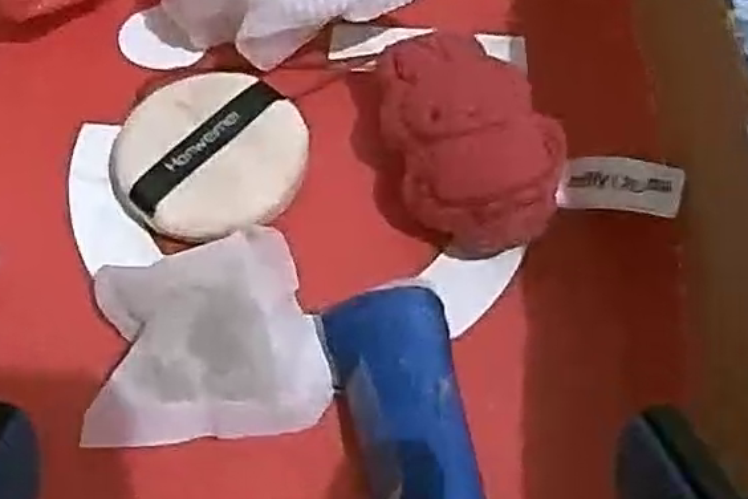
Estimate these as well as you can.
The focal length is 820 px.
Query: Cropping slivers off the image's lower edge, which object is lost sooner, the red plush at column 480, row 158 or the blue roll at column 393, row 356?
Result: The blue roll
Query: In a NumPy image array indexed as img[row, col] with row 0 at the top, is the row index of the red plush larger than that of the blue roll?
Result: No
